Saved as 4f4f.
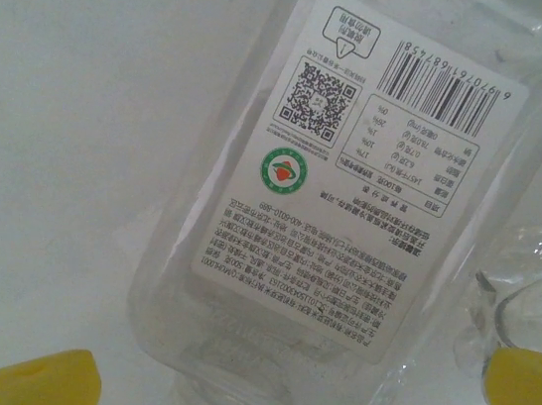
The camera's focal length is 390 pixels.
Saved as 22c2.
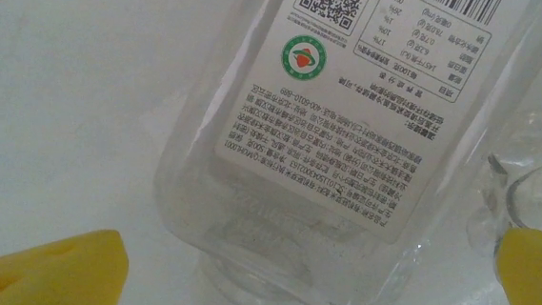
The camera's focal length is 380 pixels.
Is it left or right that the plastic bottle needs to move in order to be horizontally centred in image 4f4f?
left

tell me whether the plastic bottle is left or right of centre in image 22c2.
right

